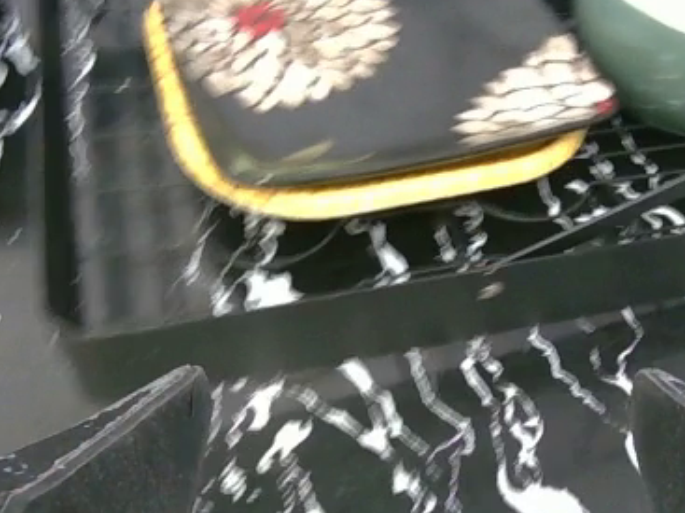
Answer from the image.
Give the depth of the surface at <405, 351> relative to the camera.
~31 cm
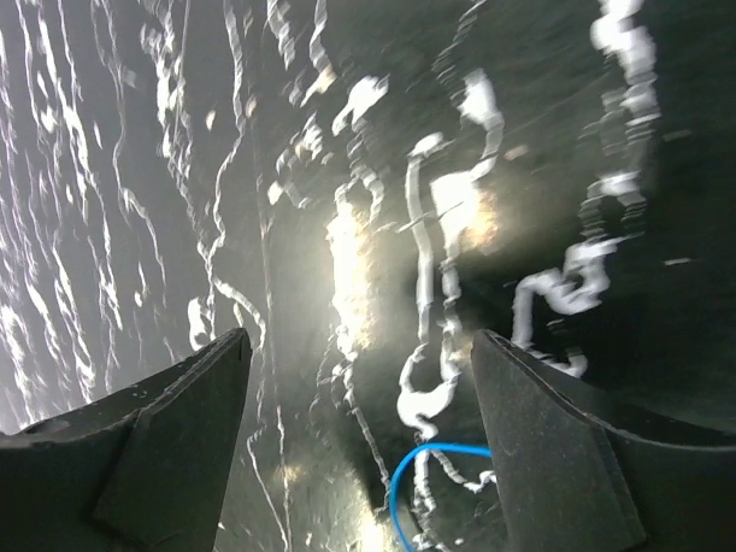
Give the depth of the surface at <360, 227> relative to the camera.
~17 cm
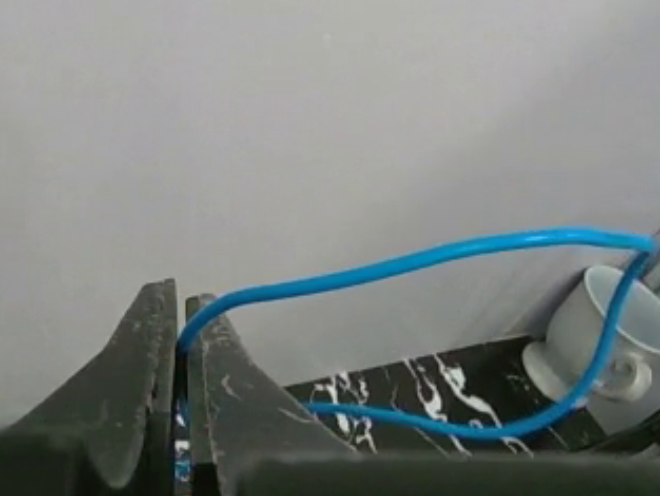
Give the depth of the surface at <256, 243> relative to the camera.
~41 cm
